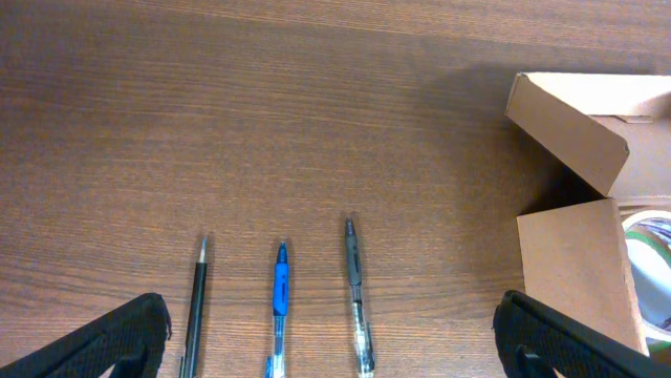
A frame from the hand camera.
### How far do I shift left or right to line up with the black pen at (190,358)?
My estimate is 0.113 metres to the left.

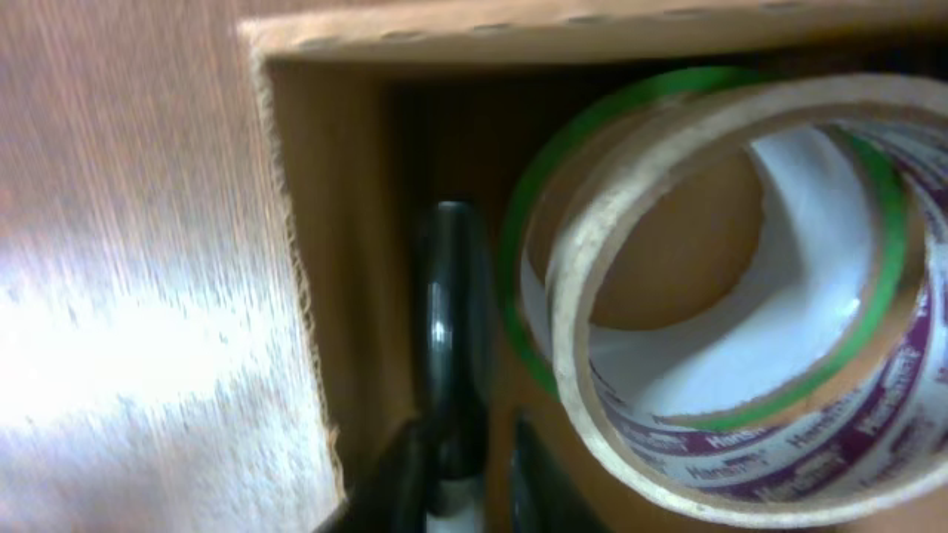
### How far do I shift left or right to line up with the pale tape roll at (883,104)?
My estimate is 0.064 metres to the right.

